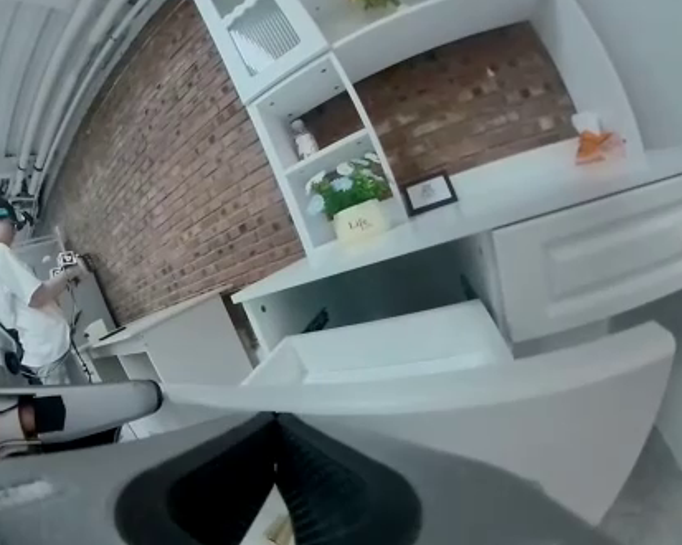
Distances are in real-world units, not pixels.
line length the spot at (x=365, y=341) to the spot at (x=126, y=197): 179 cm
depth offset the spot at (x=194, y=76) relative to the spot at (x=365, y=341): 53 cm
nearer item, the spot at (x=208, y=339) vs the spot at (x=352, y=81): the spot at (x=352, y=81)
depth at the spot at (x=458, y=190): 79 cm
front-most of the spot at (x=126, y=197), the spot at (x=250, y=152): the spot at (x=250, y=152)
line length the spot at (x=194, y=76) to the spot at (x=352, y=81): 85 cm
